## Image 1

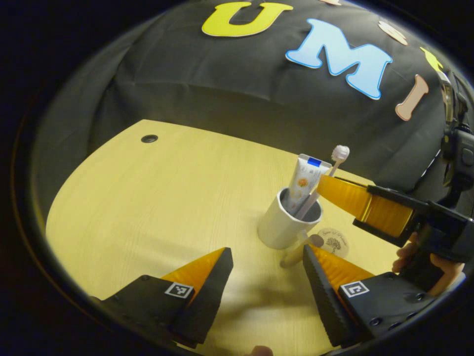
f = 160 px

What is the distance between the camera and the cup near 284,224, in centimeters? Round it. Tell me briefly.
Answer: Around 22cm.
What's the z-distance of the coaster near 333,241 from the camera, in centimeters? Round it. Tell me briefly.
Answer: Estimated at 29cm.
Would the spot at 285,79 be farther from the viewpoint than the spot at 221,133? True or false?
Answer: false
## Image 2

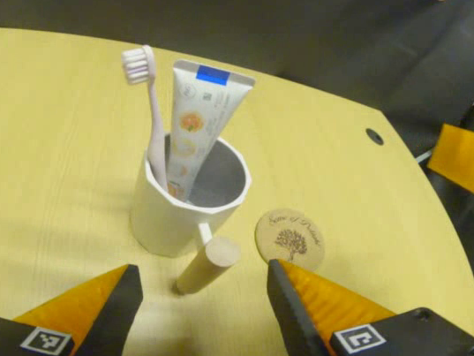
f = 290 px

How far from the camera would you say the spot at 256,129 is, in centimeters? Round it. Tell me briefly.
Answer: About 45cm from the camera.
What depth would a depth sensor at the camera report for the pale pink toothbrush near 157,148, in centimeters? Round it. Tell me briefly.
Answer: Estimated at 18cm.
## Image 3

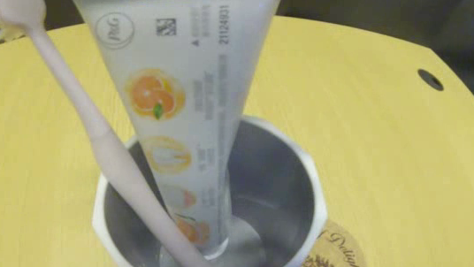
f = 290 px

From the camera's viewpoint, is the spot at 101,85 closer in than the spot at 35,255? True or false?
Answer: false
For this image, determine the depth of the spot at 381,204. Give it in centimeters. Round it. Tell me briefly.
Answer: Maybe 23cm.
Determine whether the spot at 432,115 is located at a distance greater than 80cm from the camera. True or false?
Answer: false
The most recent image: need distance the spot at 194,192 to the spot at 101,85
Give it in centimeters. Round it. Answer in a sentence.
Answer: It comes to 24cm.
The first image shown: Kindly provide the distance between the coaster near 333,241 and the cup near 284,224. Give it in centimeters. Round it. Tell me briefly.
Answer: Around 20cm, point to point.
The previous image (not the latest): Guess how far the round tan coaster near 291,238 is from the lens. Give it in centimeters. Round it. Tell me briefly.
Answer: Maybe 33cm.
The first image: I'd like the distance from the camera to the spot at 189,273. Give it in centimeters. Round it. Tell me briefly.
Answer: Roughly 9cm.
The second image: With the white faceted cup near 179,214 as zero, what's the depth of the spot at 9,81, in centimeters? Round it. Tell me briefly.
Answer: Roughly 10cm farther from the camera.
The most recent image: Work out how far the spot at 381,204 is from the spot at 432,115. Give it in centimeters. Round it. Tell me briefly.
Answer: roughly 22cm
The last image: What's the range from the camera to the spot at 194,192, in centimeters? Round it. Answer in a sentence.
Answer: It's roughly 9cm from the lens.
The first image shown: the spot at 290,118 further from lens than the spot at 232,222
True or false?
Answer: true
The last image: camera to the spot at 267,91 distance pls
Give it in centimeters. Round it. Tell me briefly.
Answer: Approximately 30cm.
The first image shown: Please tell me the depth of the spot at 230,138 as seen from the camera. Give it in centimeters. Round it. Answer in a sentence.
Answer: That's 57cm.
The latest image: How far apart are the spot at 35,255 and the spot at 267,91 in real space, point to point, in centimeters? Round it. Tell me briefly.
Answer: Close to 28cm.
